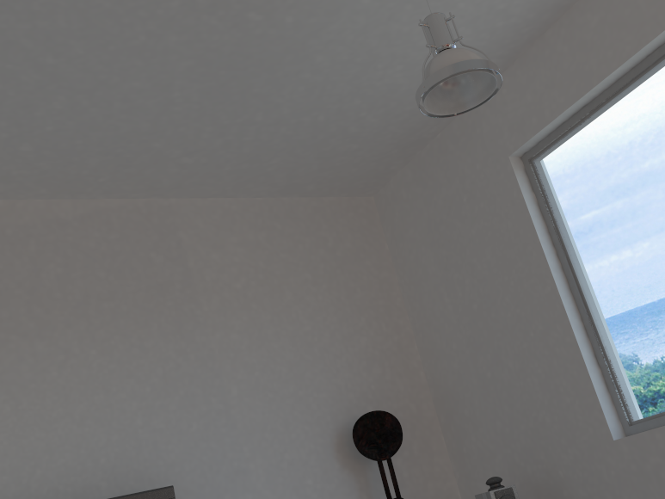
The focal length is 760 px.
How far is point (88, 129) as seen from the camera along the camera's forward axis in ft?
14.1

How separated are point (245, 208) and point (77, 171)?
1.30m

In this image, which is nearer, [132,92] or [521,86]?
[132,92]

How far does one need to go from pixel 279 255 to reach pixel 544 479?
7.63 feet

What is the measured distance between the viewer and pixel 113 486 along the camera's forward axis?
14.4 feet

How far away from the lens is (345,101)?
15.4 feet

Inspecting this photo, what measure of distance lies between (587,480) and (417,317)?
1.77 m

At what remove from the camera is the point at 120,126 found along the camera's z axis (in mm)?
4338

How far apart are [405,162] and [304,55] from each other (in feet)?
5.85

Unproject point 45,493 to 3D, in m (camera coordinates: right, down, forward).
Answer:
(-1.58, 1.34, 4.22)

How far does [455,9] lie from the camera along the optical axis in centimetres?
409

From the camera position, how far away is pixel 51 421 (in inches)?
173

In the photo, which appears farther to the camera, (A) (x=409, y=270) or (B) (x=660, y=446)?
(A) (x=409, y=270)

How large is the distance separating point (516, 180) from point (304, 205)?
1736mm

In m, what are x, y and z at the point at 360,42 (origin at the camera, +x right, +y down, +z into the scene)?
(0.16, -1.13, 4.15)

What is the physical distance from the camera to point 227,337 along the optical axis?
5.09 m

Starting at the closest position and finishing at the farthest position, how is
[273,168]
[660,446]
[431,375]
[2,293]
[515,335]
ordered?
1. [660,446]
2. [2,293]
3. [515,335]
4. [273,168]
5. [431,375]

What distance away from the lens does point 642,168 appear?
4126mm

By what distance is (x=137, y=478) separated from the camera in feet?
14.6

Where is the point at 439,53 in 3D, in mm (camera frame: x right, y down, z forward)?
(462, -848, 3285)

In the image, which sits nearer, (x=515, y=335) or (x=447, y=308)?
(x=515, y=335)

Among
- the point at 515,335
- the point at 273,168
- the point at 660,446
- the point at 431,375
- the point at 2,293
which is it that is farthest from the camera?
the point at 431,375

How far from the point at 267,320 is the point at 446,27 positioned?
2.60 meters
